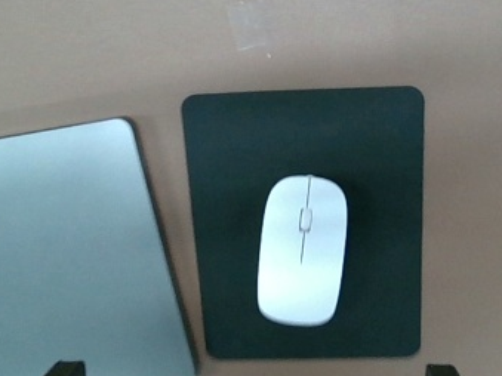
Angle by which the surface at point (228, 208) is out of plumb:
89 deg
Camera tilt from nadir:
20 deg
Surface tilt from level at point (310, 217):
11 deg
